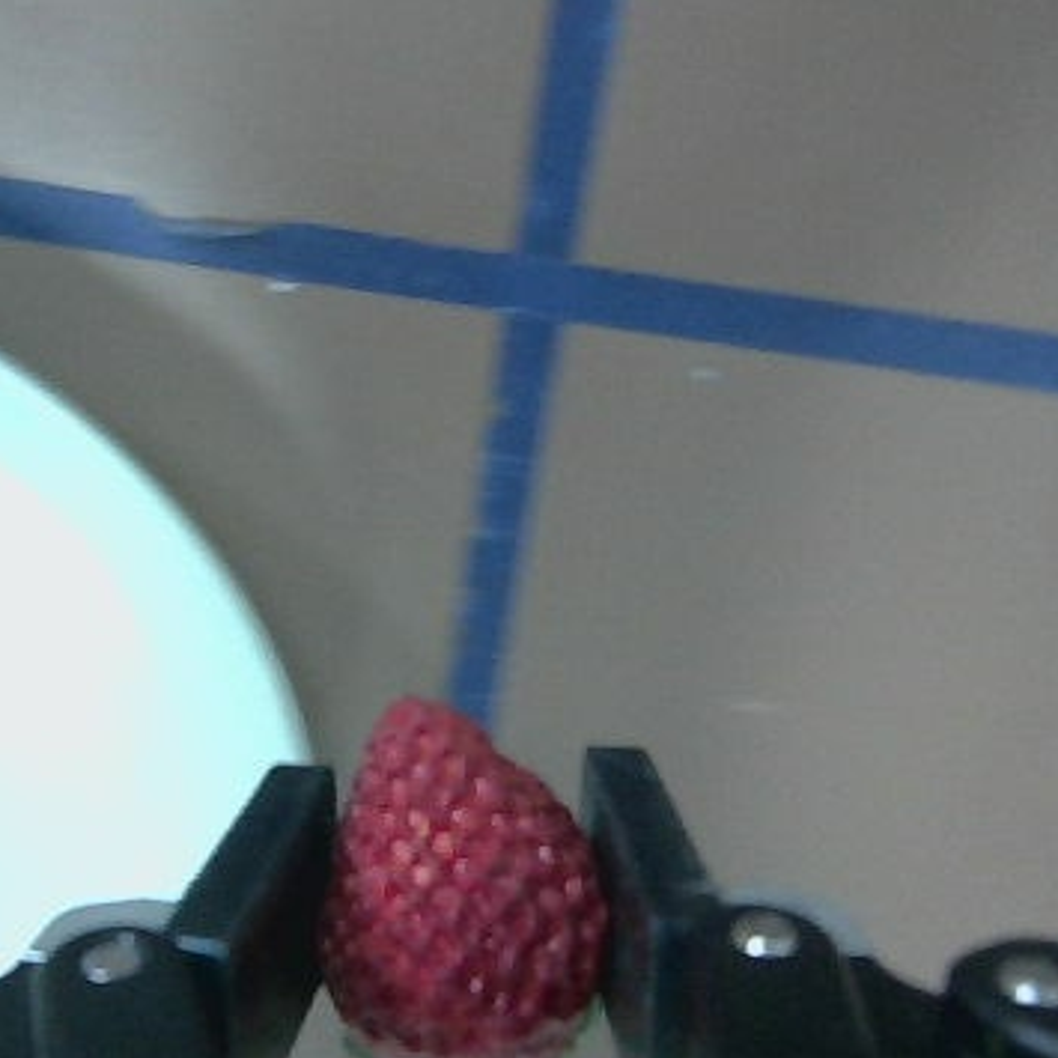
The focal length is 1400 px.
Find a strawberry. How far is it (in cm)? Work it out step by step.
Location: (460, 895)
Endpoints: (333, 880), (607, 922)
Size in pixels = sqrt((607 - 333)**2 + (922 - 880)**2) = 277 px
Physical size ~ 2.7 cm
Depth = focal length * physical size / size in pixels = 1400 * 2.7 / 277 = 13.6 cm
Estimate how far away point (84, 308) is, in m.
0.217
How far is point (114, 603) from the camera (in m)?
0.241
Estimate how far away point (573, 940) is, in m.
0.132
